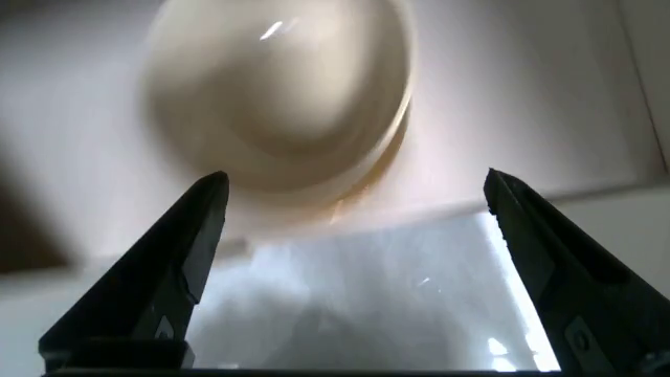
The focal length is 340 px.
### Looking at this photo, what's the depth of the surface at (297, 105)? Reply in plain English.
The distance from the camera to the surface at (297, 105) is 0.227 m.

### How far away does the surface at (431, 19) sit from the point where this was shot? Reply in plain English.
The surface at (431, 19) lies at roughly 0.211 m from the camera.

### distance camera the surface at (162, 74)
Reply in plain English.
From where the picture was taken, the surface at (162, 74) is about 0.251 m away.

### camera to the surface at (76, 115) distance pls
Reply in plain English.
The estimated depth of the surface at (76, 115) from the camera is 0.262 m.

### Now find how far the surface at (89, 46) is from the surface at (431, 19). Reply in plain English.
distance from the surface at (431, 19) to the surface at (89, 46) is roughly 0.262 m

